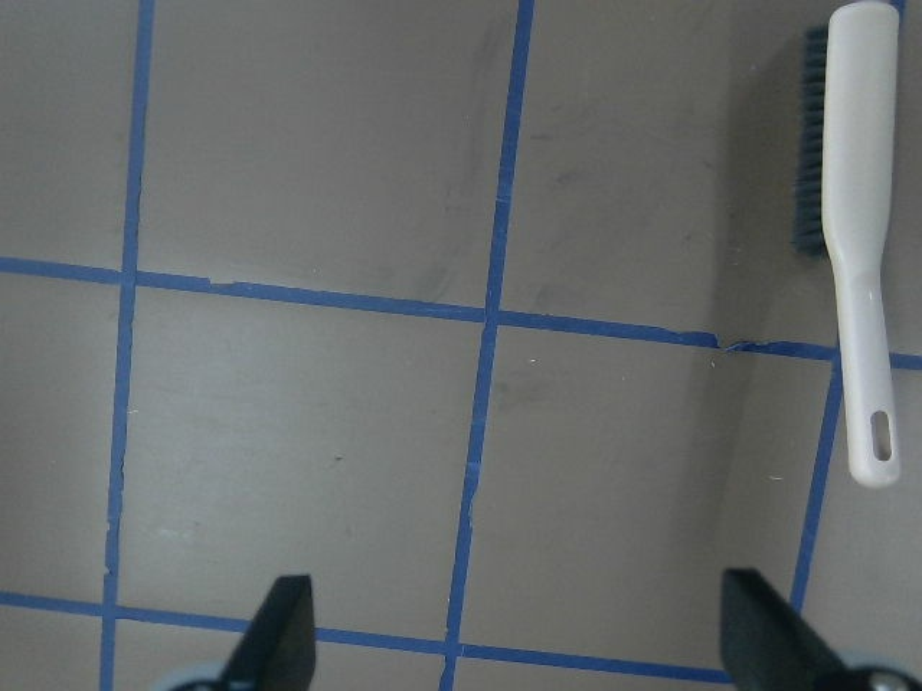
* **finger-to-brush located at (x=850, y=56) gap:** 37.6 centimetres
